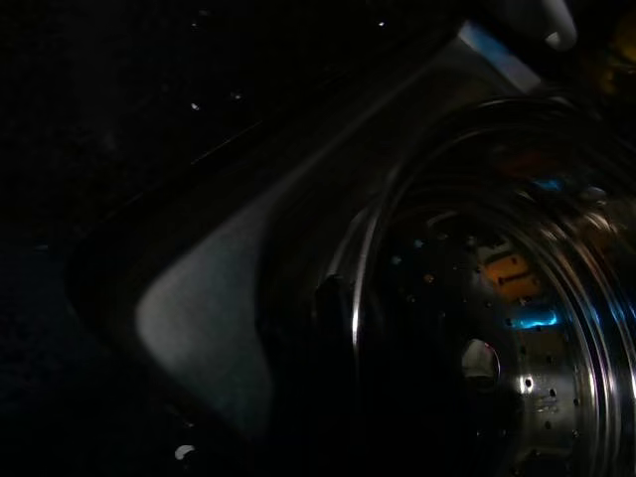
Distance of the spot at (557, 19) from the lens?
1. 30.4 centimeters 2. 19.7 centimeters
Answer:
1
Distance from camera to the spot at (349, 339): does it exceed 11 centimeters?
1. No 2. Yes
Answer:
1
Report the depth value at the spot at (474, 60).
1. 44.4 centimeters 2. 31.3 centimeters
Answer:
2
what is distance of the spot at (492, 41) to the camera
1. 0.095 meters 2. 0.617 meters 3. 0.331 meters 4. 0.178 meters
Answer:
3
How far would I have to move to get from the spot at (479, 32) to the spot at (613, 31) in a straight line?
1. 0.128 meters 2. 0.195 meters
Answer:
1
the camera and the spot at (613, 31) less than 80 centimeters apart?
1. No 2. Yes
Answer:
2
